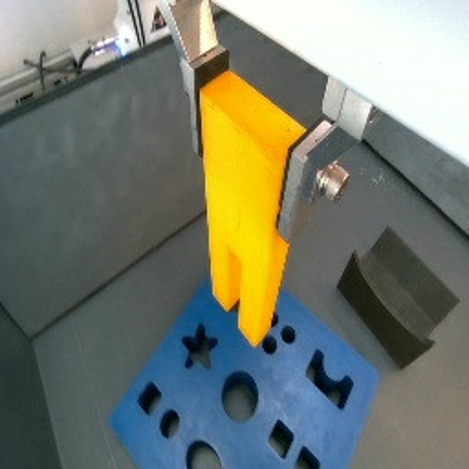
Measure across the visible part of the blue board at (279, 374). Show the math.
Physical size ≈ 28.3 cm
Edge pixels: (140, 374), (376, 374)
Size in the image = 376 - 140 = 236 px
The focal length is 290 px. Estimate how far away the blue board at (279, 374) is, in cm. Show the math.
Depth = focal length × physical size / size in the image = 290 × 28.3 / 236 = 34.8 cm
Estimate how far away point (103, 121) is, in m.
0.421
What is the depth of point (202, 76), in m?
0.136
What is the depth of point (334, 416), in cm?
32.1
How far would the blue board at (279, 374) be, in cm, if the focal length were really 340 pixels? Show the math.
Depth = focal length × physical size / size in the image = 340 × 28.3 / 236 = 40.8 cm
